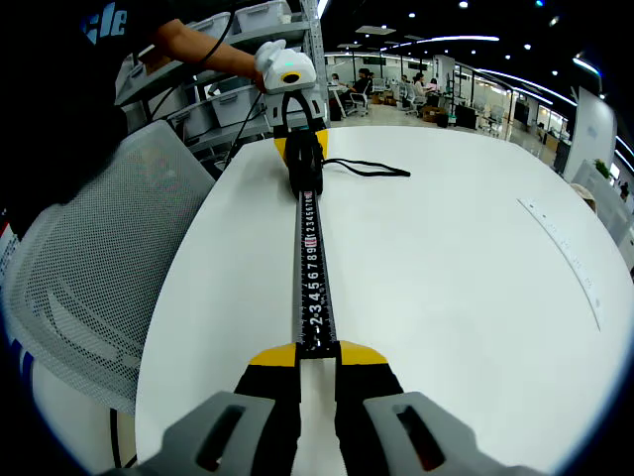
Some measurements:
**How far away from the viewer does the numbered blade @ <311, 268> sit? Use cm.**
16.9 centimeters

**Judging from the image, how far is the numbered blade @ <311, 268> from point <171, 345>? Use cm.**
15.6 centimeters

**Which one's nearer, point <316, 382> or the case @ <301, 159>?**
point <316, 382>

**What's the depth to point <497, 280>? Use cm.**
15.7 centimeters

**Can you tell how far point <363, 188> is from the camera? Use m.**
0.289 meters

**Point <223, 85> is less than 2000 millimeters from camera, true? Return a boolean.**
true

